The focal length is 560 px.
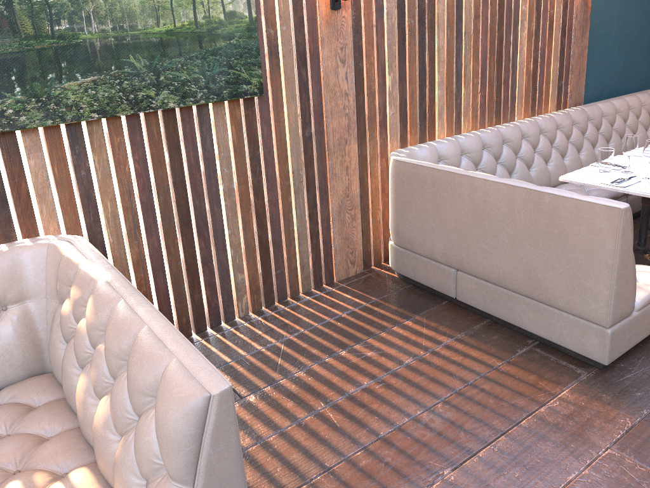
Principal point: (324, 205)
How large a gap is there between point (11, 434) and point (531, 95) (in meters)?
4.38

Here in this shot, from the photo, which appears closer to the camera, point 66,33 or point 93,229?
point 66,33

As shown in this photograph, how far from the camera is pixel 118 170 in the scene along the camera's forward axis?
288 centimetres

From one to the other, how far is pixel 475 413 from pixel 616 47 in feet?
14.6

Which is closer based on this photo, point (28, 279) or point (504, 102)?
point (28, 279)

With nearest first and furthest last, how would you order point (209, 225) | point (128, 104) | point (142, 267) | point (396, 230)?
point (128, 104)
point (142, 267)
point (209, 225)
point (396, 230)

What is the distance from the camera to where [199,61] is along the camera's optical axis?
9.64 ft

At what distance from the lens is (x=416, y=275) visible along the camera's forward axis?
3710 mm

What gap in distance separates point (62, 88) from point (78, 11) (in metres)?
0.35

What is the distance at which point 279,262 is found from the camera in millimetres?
3605

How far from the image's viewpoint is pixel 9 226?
8.64 ft

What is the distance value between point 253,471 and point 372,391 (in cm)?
72

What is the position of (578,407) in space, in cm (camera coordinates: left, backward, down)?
(-114, -253, 91)

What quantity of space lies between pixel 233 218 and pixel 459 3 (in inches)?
89.4

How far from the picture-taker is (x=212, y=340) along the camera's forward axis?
10.8 feet

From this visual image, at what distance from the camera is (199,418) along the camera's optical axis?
55.2 inches

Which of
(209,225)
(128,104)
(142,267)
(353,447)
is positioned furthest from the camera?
(209,225)

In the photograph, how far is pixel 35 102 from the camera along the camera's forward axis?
2528mm

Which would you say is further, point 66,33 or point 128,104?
point 128,104

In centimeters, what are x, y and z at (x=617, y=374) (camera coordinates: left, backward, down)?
(-143, -274, 82)

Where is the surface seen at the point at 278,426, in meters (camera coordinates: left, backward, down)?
(0.21, -2.54, 1.00)

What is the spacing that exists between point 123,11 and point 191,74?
1.44 ft

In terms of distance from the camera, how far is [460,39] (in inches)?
163
